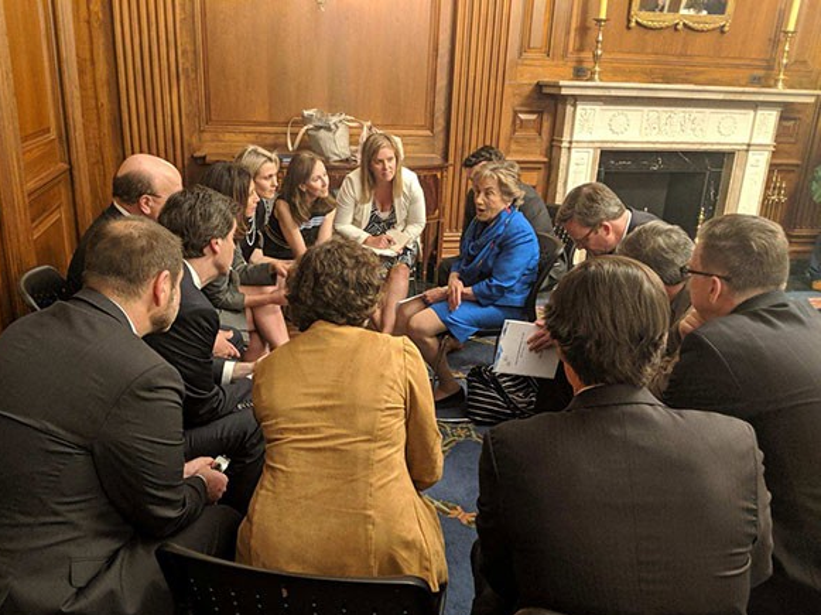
> Before I pick it up, is the woman in tan jacket at (x=345, y=434) wider than 2 ft? (Y/N)
N
> Please work out how wide the white paper at (x=523, y=354) is. [feet]
From the image, the width of the white paper at (x=523, y=354) is estimated at 0.7 ft.
